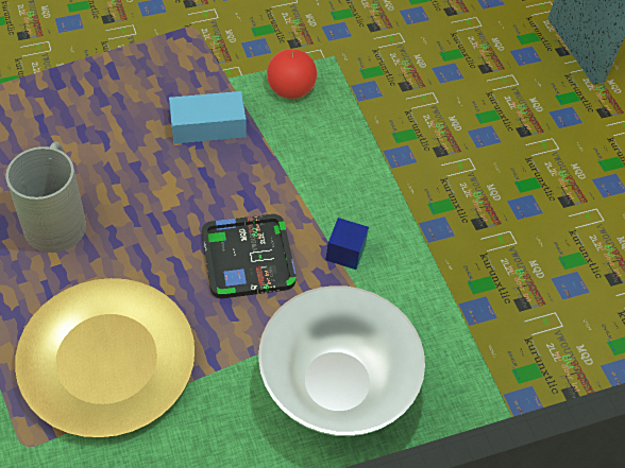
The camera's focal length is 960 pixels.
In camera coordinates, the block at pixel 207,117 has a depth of one hundred twenty-eight centimetres.
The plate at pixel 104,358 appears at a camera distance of one hundred ten centimetres.
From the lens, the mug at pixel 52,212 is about one hundred twelve centimetres away.
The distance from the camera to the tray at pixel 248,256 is one hundred twenty centimetres.
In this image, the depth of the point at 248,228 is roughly one hundred twenty-two centimetres.
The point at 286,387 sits one hundred nine centimetres from the camera.
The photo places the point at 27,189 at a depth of one hundred eighteen centimetres.
